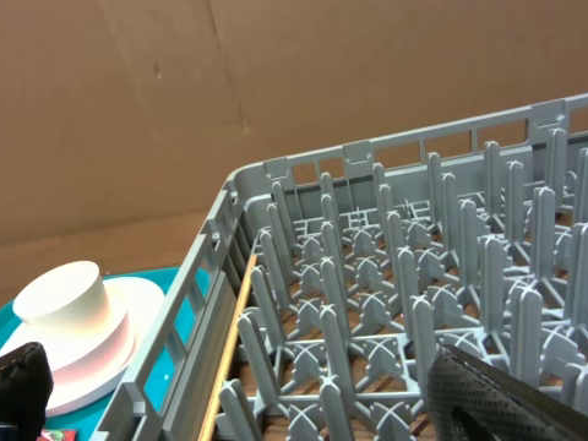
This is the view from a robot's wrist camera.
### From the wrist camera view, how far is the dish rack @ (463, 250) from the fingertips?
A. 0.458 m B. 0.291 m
B. 0.291 m

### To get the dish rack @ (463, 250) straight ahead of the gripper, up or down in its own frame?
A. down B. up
A. down

